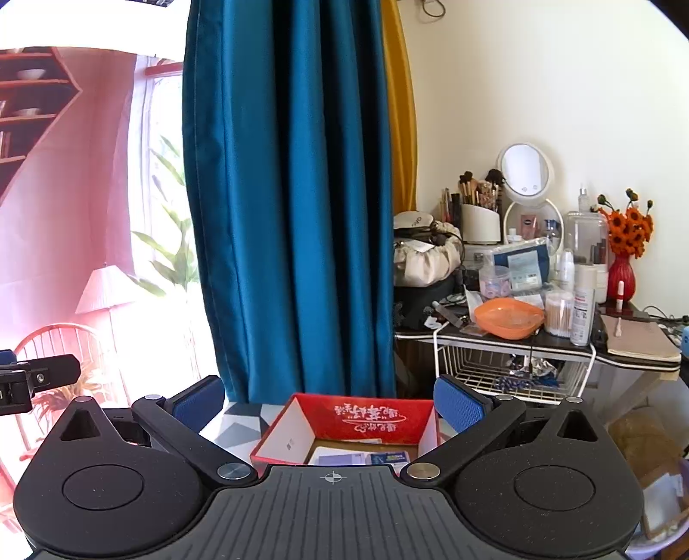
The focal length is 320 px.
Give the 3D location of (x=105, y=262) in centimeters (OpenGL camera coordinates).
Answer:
(-66.2, 11.5, -77.7)

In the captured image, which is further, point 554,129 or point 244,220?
point 554,129

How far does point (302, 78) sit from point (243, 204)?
28.0cm

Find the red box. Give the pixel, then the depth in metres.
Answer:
(345, 424), 0.657 metres

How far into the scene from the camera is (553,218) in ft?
2.574

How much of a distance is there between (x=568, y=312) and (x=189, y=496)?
0.696 meters

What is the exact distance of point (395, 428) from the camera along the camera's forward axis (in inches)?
24.81

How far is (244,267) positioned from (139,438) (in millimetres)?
589

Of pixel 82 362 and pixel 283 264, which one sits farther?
pixel 82 362

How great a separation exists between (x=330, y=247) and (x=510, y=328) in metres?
0.390

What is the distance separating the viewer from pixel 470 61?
852 mm

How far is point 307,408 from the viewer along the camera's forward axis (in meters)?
0.672

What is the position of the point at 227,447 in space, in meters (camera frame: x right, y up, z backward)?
(-0.240, -0.341, -0.670)

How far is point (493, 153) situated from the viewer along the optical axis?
905mm

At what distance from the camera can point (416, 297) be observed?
2.415 ft

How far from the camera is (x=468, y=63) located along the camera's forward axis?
0.859 metres

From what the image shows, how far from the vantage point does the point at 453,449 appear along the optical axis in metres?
0.063

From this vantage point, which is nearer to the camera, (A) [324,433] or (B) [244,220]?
(B) [244,220]
